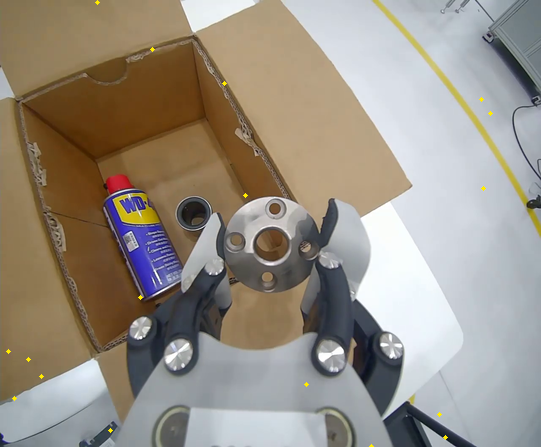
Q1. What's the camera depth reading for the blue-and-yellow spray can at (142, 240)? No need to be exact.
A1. Close to 28 centimetres.

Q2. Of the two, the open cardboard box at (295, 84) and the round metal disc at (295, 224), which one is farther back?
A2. My answer is the open cardboard box.

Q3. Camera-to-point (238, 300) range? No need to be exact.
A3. Close to 19 centimetres.

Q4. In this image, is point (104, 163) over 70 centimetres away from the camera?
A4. nope

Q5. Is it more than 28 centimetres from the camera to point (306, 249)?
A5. nope

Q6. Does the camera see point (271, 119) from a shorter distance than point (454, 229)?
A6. yep

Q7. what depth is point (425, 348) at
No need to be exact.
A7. I'd estimate 36 centimetres.

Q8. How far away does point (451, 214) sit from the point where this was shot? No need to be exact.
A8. Roughly 120 centimetres.

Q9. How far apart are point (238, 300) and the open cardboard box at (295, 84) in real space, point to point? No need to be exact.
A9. About 24 centimetres, straight-line.

